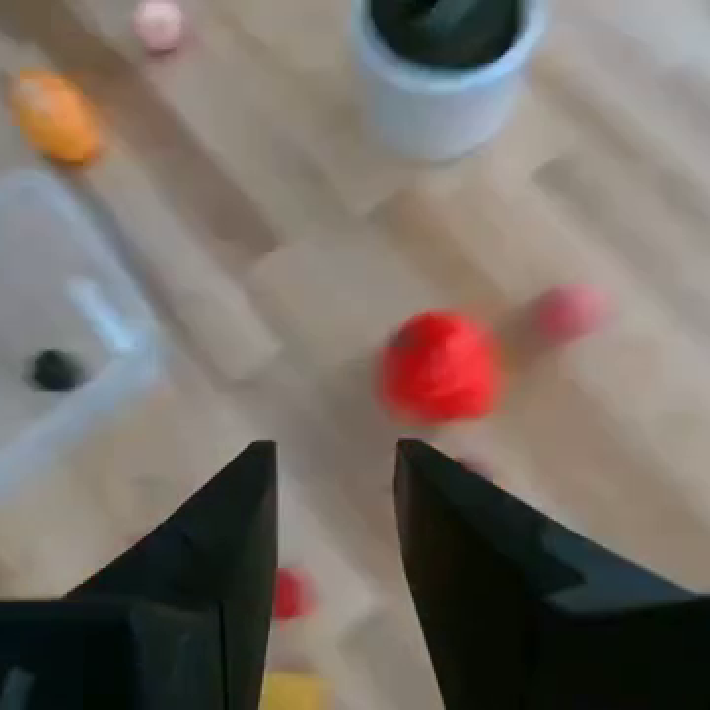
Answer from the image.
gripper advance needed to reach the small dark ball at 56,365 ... 9.8 inches.
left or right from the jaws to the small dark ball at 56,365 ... Left.
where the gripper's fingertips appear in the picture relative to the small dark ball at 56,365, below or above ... Below.
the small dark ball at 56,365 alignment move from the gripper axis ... 5.6 inches left, 3.1 inches down.
